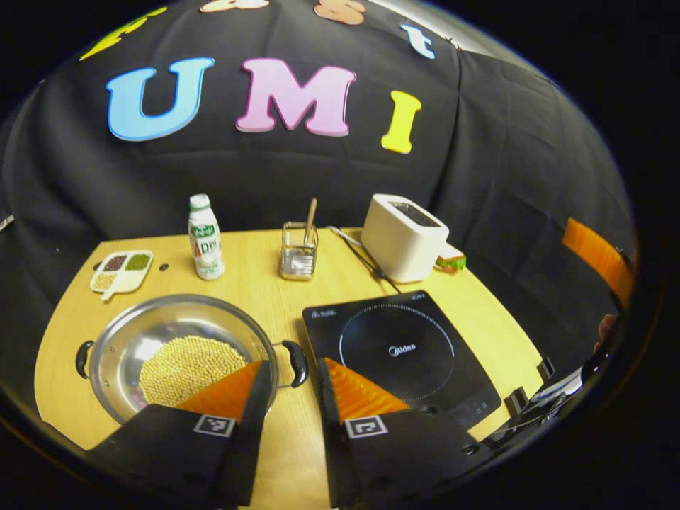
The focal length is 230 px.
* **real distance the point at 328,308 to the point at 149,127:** 71 cm
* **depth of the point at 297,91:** 50 cm
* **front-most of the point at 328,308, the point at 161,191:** the point at 328,308
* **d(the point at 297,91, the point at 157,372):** 83 cm
